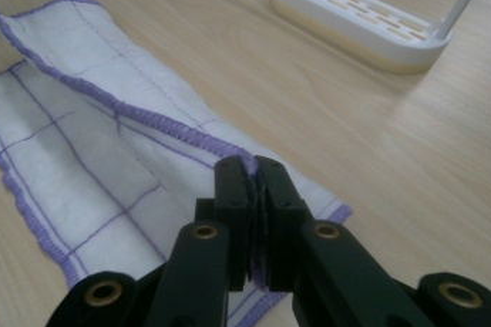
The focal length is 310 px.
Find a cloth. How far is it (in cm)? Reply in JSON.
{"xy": [107, 141], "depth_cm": 20.3}
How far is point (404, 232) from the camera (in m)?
0.175
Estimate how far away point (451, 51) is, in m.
0.267
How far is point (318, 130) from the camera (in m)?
0.217
